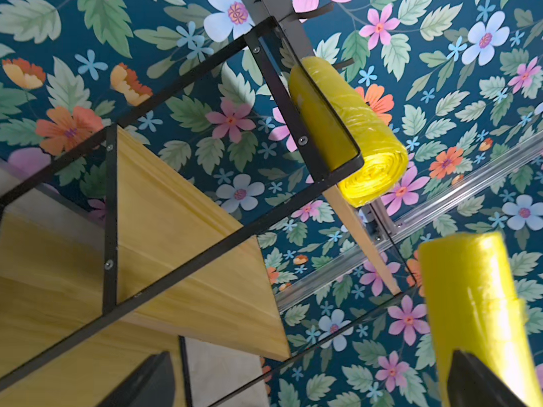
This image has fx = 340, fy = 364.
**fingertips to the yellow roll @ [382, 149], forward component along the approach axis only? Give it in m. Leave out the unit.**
0.168

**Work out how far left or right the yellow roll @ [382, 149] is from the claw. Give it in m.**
right: 0.047

